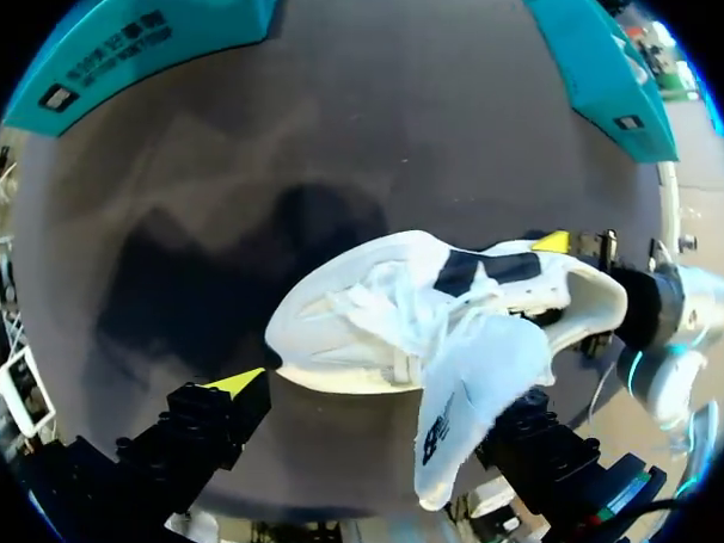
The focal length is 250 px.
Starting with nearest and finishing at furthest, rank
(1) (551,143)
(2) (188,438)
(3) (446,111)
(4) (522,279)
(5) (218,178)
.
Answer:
(2) (188,438) → (4) (522,279) → (5) (218,178) → (3) (446,111) → (1) (551,143)

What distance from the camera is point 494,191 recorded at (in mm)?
212

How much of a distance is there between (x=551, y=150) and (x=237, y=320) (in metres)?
0.387

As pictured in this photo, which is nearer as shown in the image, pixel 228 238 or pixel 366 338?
pixel 366 338

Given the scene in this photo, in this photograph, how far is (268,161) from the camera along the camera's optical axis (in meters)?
0.177

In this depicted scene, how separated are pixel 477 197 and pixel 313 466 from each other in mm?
339

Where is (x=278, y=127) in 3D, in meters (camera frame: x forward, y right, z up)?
(0.174, -0.067, 0.118)

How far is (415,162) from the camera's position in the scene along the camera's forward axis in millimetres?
196

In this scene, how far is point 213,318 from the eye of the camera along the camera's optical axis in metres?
0.188

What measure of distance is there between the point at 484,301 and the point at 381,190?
4.63 inches

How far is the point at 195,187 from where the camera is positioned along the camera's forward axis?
16.9 centimetres

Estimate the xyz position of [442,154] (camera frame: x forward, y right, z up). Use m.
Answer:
(0.199, 0.071, 0.104)

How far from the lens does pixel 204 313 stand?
0.611 feet

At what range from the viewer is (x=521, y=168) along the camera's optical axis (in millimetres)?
214

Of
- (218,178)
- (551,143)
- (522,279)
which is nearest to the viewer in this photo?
(522,279)

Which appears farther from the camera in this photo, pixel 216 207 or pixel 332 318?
pixel 216 207

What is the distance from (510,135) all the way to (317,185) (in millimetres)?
209

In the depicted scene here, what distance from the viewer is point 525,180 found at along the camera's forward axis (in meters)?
0.217

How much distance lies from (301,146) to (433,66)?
0.158 m

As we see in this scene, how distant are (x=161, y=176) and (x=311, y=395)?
247 mm

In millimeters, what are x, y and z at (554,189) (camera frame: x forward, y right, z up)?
(226, 231, 100)

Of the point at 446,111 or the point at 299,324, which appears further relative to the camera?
the point at 446,111

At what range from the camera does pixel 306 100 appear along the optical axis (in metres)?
0.173
